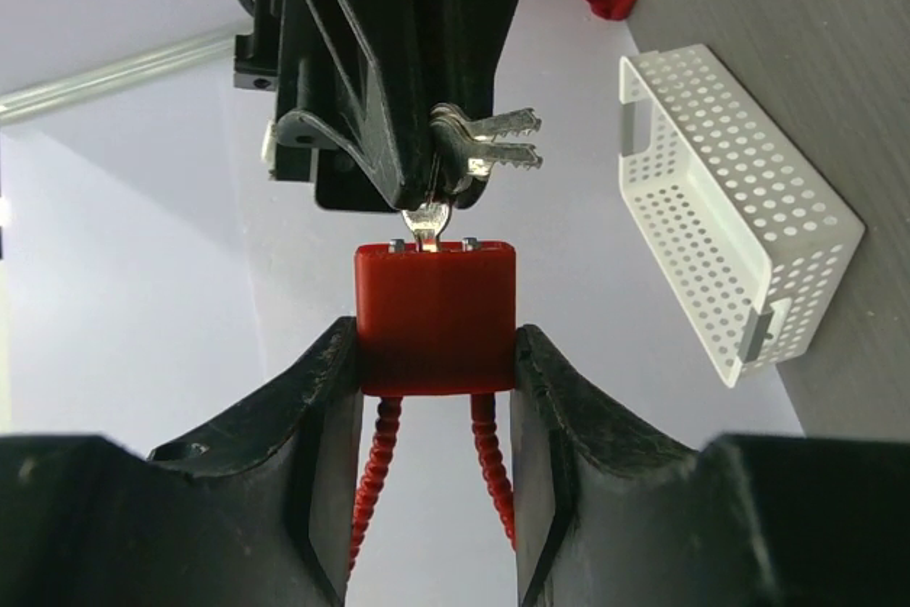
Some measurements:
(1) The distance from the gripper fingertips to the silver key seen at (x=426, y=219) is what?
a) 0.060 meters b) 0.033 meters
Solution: b) 0.033 meters
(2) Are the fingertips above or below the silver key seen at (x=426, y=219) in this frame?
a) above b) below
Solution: b) below
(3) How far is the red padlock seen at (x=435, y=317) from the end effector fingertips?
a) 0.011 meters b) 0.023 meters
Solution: b) 0.023 meters
